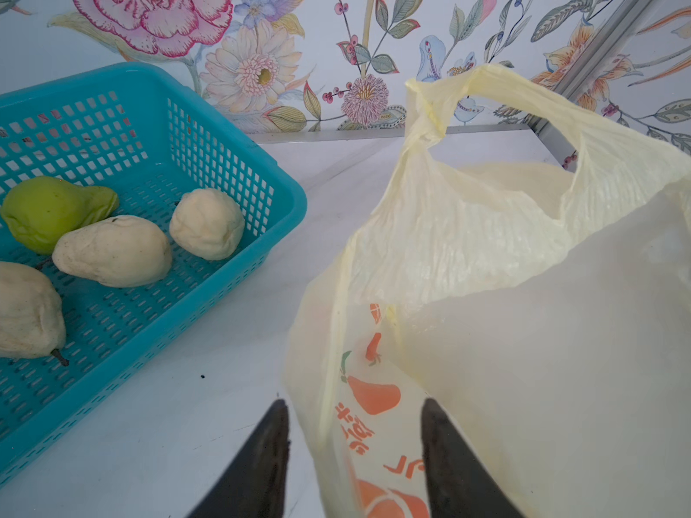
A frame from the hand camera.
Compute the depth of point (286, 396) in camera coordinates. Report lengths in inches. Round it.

12 inches

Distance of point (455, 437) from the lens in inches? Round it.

3 inches

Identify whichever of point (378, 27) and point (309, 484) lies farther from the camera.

point (378, 27)

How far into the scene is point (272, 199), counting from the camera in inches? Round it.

12 inches

